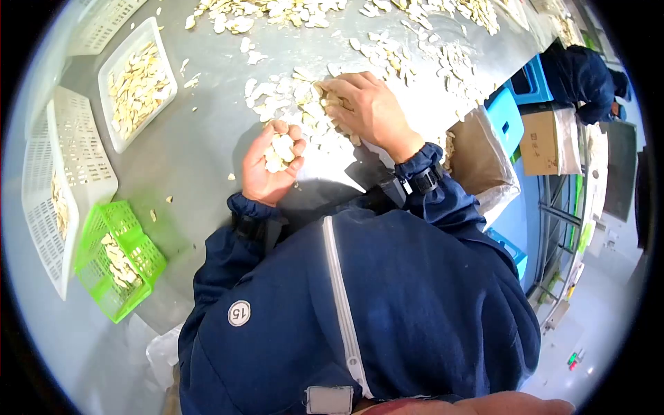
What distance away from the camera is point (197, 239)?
0.371 meters

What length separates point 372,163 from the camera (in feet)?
1.271

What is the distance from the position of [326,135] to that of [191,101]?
26.3 cm

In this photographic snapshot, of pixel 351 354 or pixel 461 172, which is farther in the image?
pixel 461 172

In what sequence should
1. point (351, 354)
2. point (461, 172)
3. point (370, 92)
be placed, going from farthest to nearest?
point (461, 172), point (370, 92), point (351, 354)

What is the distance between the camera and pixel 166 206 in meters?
0.346

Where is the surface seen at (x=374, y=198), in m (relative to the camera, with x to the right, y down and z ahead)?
(0.091, -0.002, 0.390)

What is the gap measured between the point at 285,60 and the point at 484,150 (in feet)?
2.232

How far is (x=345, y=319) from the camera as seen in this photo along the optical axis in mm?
160

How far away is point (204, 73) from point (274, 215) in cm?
29.6

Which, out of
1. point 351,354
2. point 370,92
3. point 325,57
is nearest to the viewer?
point 351,354

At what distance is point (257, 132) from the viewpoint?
1.113ft

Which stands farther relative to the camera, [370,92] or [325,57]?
[325,57]

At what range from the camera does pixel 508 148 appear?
66.6 cm

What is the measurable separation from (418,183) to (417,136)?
0.234ft

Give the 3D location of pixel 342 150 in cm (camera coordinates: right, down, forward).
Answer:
(2.8, -8.6, 36.6)

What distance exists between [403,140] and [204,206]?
36.5 cm

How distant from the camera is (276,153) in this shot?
303 mm

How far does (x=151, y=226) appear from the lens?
34.3 cm

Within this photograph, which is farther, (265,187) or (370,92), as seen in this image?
(265,187)

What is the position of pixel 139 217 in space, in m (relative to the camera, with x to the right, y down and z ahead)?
(-0.408, 0.037, 0.329)

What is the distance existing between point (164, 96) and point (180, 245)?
30.5cm

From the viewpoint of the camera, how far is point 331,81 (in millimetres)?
290
